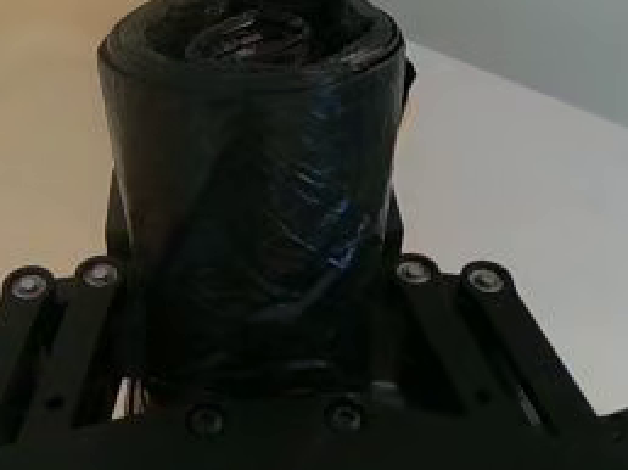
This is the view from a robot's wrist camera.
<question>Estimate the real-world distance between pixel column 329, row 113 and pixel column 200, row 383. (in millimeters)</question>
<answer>49</answer>
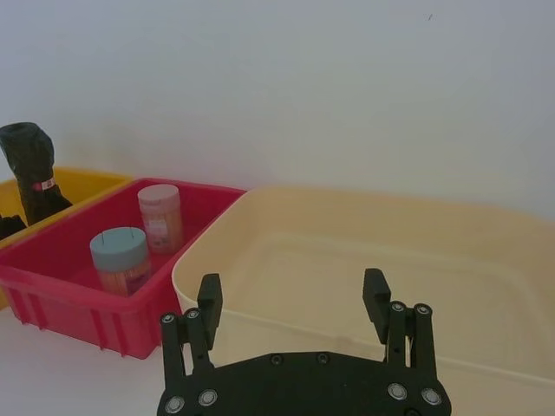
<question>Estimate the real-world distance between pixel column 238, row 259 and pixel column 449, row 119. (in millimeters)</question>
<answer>296</answer>
